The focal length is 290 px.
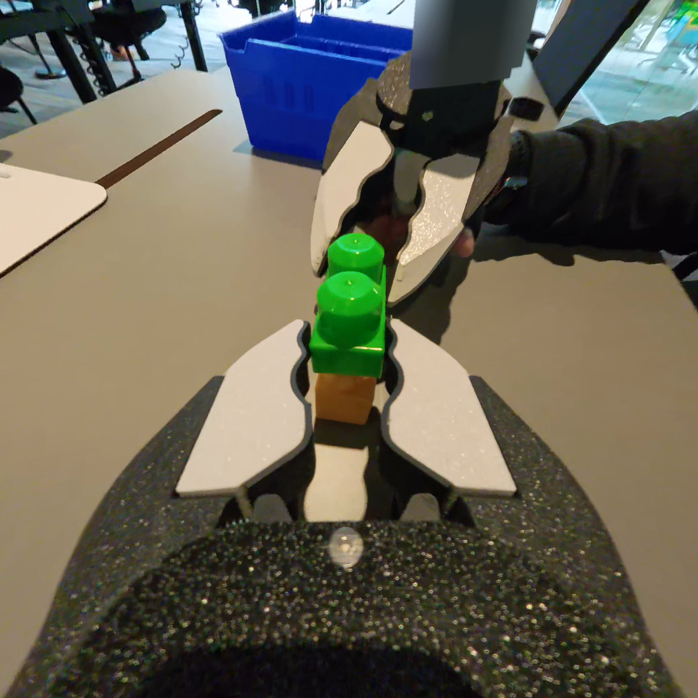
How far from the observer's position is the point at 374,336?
0.394 ft

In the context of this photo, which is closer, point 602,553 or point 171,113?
point 602,553

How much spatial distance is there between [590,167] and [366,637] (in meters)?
0.367

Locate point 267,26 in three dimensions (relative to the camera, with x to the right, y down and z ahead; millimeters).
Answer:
(-101, -401, 364)

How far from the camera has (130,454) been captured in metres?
0.160

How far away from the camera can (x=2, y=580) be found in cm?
12.7

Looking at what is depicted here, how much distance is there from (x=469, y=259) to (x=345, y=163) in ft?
0.558

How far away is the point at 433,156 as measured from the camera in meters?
0.177

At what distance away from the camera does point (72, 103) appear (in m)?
2.328

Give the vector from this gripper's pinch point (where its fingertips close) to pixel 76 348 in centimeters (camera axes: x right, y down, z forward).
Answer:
(-18.1, 0.9, 5.1)

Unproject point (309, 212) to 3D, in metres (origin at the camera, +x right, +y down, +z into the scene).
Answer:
(-0.042, -0.143, 0.309)

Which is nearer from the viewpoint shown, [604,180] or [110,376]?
[110,376]

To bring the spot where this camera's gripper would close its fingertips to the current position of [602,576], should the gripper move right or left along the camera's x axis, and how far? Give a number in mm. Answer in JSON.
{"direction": "right", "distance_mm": 44}

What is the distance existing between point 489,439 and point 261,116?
42.8 centimetres

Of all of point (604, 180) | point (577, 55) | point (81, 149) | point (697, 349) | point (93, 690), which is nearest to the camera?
point (93, 690)

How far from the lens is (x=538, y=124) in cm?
59.2

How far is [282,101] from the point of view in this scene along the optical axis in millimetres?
328

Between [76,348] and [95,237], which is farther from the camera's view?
[95,237]

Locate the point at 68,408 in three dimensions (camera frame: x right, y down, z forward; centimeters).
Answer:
(-16.5, 3.5, 17.2)

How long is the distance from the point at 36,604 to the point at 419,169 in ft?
0.954

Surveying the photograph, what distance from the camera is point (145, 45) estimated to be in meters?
3.016

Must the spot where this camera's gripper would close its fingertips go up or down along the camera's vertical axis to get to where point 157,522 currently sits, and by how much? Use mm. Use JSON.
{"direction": "down", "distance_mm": 43}

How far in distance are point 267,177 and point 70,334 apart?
256mm

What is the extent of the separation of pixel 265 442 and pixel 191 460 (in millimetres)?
17

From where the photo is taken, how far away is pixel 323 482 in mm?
160

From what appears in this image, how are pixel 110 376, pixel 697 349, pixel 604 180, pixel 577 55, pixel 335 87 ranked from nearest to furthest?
pixel 110 376 → pixel 697 349 → pixel 604 180 → pixel 335 87 → pixel 577 55

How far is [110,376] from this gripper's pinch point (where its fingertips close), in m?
0.159
